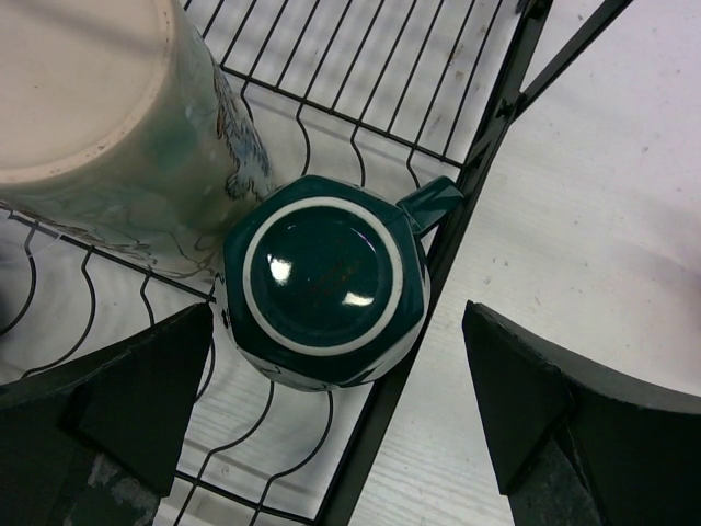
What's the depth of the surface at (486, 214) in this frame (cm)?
approximately 26.9 cm
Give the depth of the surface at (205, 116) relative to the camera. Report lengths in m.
approximately 0.125 m
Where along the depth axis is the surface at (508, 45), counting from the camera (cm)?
approximately 27.3 cm
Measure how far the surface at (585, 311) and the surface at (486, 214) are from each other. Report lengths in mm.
approximately 86 mm
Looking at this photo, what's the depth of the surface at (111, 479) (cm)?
approximately 9.6 cm
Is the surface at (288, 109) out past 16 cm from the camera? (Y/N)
Y
